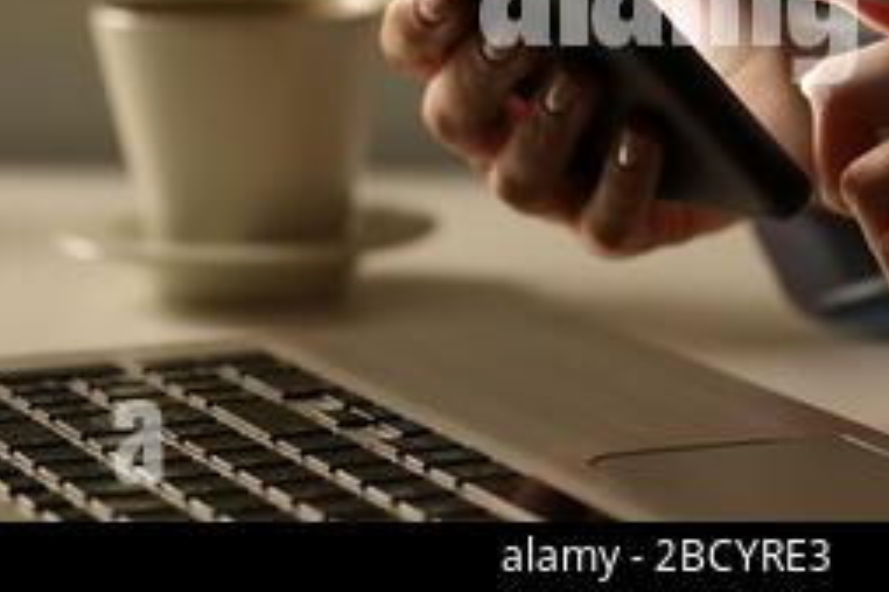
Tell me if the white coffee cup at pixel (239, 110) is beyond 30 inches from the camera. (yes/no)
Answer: Yes
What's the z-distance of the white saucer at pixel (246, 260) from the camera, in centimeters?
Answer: Approximately 138.4 centimeters
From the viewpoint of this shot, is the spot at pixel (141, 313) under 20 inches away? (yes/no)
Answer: No
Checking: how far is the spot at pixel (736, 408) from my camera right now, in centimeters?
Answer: Approximately 119.0 centimeters
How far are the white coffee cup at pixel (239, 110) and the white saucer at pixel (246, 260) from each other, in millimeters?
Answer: Approximately 63 millimeters
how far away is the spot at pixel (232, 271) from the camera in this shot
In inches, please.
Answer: Approximately 54.7 inches
